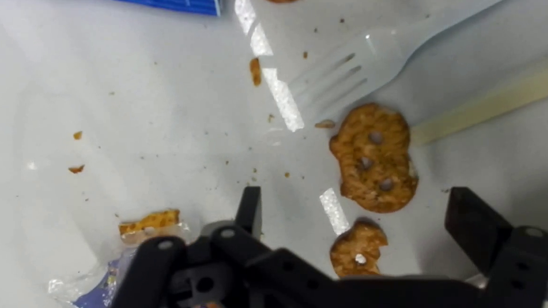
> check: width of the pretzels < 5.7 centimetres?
Yes
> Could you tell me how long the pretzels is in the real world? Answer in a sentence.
The longest measurement of the pretzels is around 6.0 centimetres.
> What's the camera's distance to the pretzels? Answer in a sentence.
The camera is separated from the pretzels by 18.5 centimetres.
